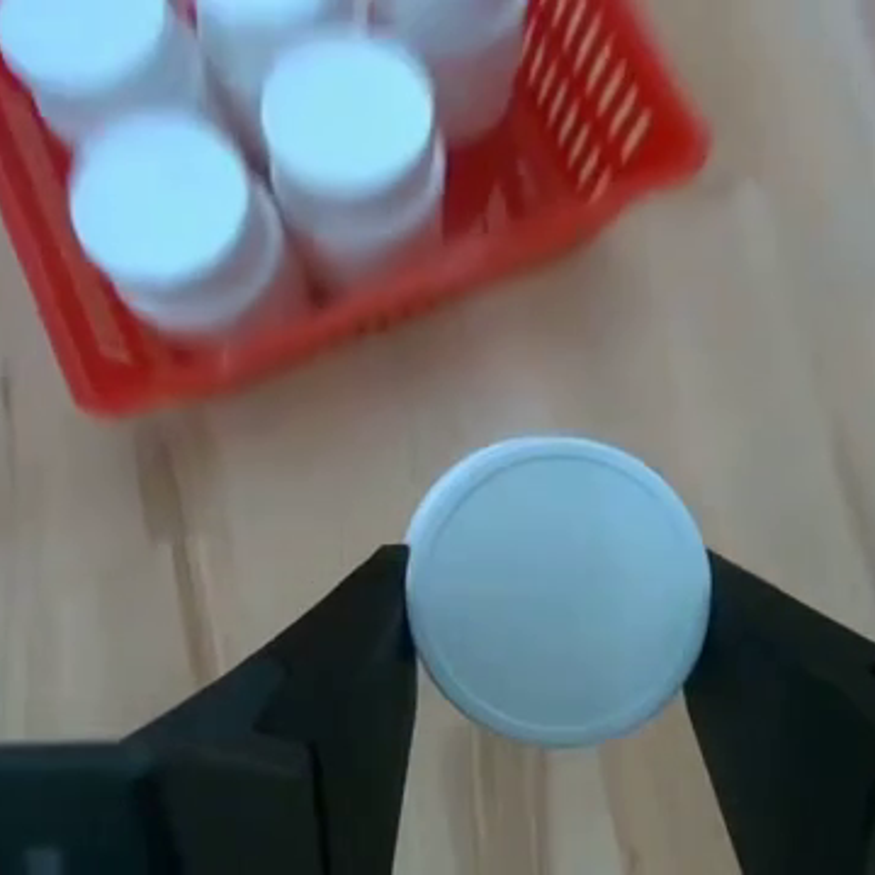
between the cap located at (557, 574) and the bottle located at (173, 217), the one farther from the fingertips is the bottle.
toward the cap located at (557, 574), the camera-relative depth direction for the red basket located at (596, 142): closer
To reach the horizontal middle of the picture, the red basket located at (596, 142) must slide left.
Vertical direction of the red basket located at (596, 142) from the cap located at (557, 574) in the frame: up
